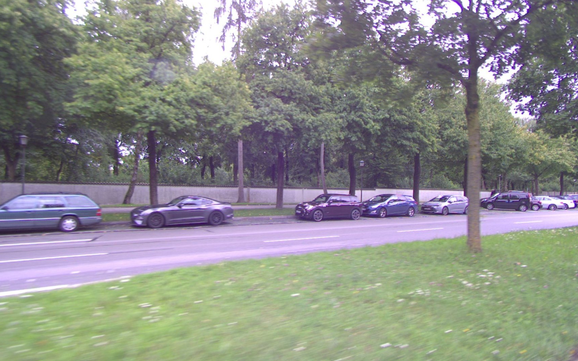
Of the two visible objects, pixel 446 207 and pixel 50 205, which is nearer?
pixel 50 205

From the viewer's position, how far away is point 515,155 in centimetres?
3250

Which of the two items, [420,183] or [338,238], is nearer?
[338,238]

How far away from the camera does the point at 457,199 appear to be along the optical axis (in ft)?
85.7

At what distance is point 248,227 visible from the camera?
44.6 ft

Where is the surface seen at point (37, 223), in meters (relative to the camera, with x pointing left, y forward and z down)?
(9.40, 12.20, 1.55)

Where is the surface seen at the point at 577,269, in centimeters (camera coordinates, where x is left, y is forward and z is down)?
(-442, 519, 132)

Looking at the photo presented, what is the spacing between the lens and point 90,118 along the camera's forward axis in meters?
18.2

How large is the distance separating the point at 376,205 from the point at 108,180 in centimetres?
2074

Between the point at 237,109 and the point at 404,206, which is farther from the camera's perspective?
the point at 404,206

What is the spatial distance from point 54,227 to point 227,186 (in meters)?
19.3

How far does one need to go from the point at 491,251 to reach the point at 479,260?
0.75 meters

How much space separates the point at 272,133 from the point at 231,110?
420 centimetres

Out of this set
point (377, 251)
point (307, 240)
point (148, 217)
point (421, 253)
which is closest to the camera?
point (421, 253)

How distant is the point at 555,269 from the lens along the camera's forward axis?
522 centimetres

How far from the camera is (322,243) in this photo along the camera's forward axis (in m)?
9.14

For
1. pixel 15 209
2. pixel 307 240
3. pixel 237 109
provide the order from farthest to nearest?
pixel 237 109, pixel 15 209, pixel 307 240

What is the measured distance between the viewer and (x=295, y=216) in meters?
19.2

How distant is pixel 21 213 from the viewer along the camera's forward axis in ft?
38.9

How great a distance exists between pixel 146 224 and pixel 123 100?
513 cm

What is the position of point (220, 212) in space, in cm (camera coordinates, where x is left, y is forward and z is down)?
(329, 1580, 148)

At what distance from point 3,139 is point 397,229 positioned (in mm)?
27301

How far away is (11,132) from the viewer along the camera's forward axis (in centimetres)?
2348
